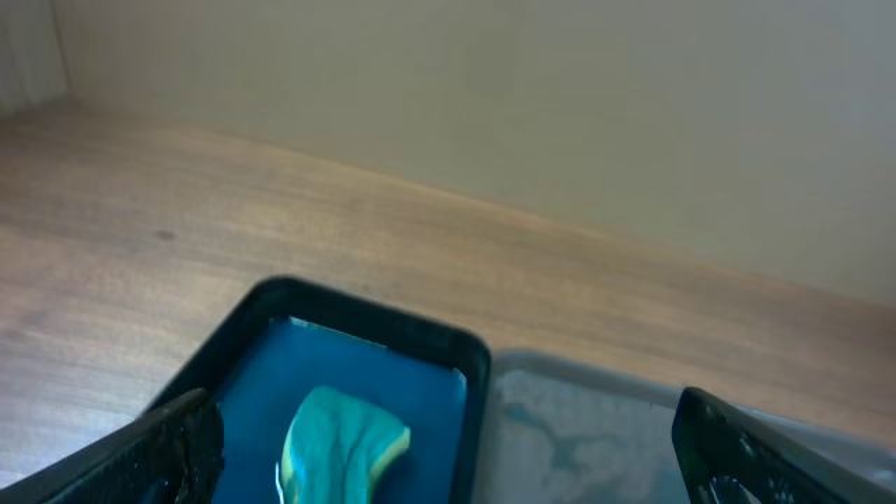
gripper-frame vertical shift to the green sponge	down: 14 cm
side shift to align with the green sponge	left: 6 cm
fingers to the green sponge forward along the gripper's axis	12 cm
